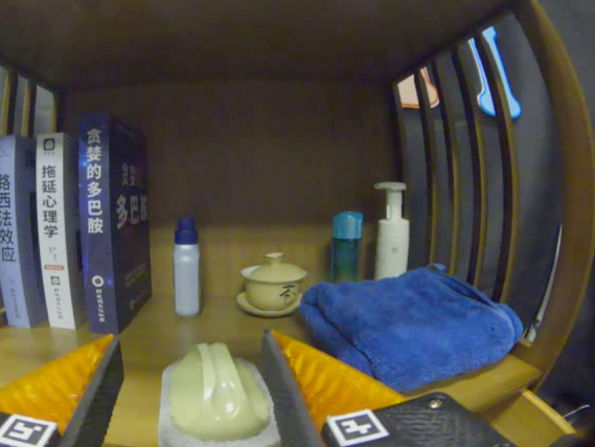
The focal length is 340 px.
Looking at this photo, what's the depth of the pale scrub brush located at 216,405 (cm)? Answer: 16.0 cm
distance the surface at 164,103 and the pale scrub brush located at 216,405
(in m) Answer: 0.466 m
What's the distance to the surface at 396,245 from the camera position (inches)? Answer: 17.6 in
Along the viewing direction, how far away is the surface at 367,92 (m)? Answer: 0.515 m
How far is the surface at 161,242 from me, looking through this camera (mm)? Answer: 470 mm
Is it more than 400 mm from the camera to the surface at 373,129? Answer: yep
